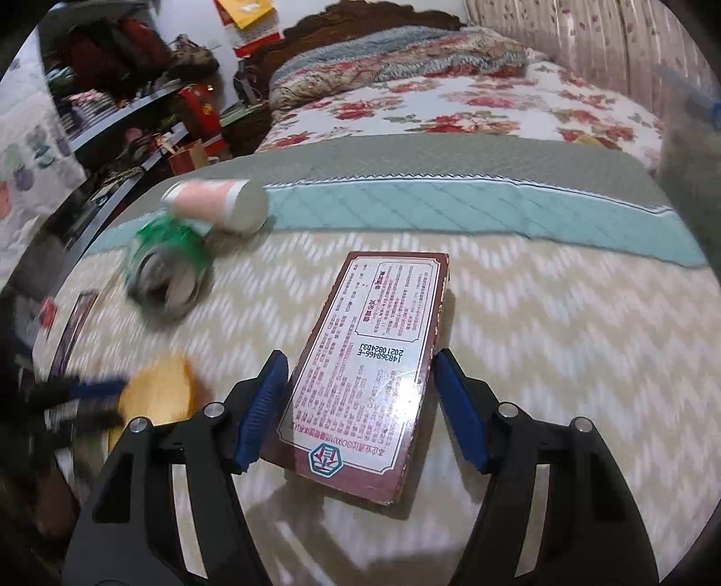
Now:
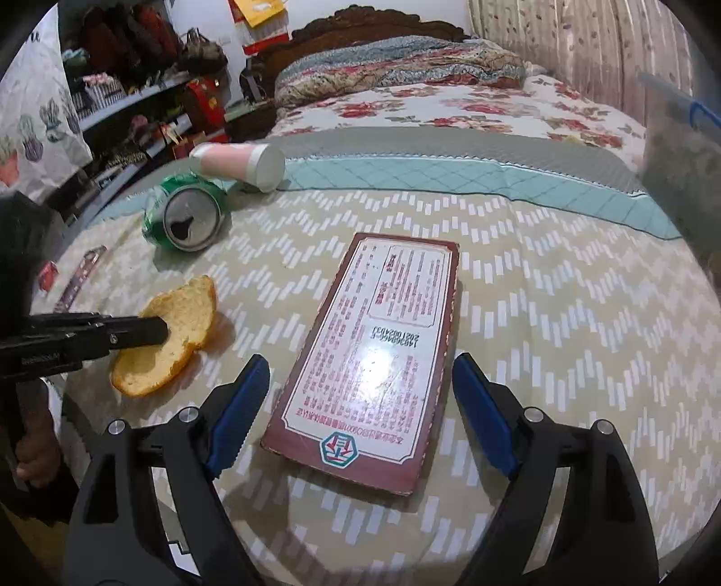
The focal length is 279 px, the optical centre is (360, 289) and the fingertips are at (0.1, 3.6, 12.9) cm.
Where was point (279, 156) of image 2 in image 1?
[259, 194]
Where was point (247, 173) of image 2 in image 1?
[224, 218]
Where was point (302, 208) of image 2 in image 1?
[288, 259]
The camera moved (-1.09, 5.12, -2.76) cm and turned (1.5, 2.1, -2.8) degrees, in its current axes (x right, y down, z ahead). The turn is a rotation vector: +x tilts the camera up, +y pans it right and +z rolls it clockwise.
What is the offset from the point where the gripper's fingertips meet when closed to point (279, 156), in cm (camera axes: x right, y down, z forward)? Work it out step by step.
Same point in image 1: (259, 194)
Lens distortion: too large to triangulate
Depth ≈ 25.6 cm
Right of the camera ≈ -8.4 cm
Down from the camera ≈ -13.7 cm
Offset = (right, down, depth) - fingertips = (-8.4, -13.7, 25.6) - (0.1, 3.6, 12.9) = (-8.5, -17.3, 12.7) cm
Would closing now pinch that exact spot? no
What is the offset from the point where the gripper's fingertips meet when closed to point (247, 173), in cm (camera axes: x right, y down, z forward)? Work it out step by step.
Same point in image 1: (224, 218)
Lens distortion: too large to triangulate
Depth ≈ 23.4 cm
Right of the camera ≈ -10.8 cm
Down from the camera ≈ -11.0 cm
Offset = (right, down, depth) - fingertips = (-10.8, -11.0, 23.4) - (0.1, 3.6, 12.9) = (-10.9, -14.6, 10.5) cm
Would closing now pinch that exact spot? no
